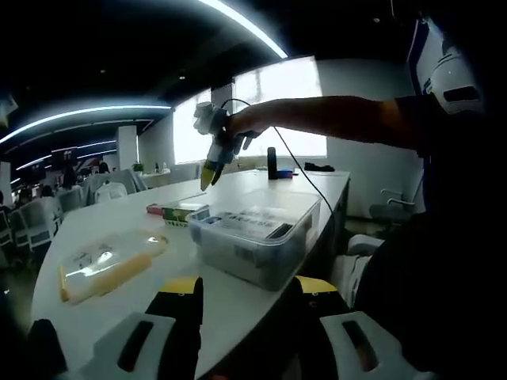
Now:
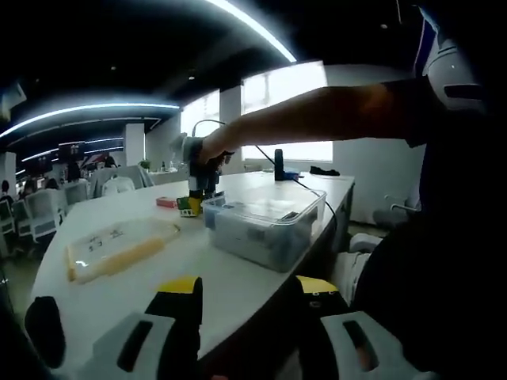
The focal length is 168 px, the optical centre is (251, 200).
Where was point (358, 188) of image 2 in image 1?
[354, 182]
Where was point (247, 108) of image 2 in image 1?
[239, 106]
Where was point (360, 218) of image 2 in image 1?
[356, 213]
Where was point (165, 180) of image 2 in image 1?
[159, 182]
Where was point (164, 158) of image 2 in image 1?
[157, 160]
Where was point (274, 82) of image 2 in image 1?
[266, 79]
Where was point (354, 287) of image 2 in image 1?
[354, 293]
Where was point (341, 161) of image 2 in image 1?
[336, 156]
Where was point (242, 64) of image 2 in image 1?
[233, 62]
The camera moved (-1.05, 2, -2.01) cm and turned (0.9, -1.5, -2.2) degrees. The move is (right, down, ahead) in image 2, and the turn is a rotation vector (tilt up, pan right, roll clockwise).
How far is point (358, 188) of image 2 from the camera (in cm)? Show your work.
Same point in image 1: (354, 182)
Lens distortion: too large to triangulate
Depth by eye ~ 208.8 cm
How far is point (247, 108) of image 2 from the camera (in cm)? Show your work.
Same point in image 1: (239, 106)
Lens distortion: too large to triangulate
Depth by eye ~ 292.5 cm
